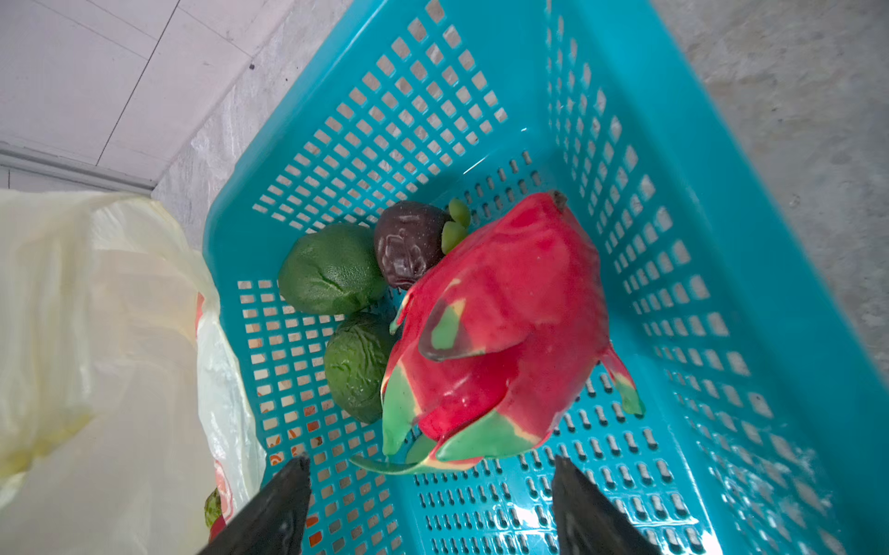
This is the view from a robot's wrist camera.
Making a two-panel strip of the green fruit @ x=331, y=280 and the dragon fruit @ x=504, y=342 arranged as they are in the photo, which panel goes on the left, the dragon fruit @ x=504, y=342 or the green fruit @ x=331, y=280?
the green fruit
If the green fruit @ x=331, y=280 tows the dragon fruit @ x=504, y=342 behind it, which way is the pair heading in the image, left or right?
left
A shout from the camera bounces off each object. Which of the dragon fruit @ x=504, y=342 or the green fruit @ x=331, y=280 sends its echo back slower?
the green fruit
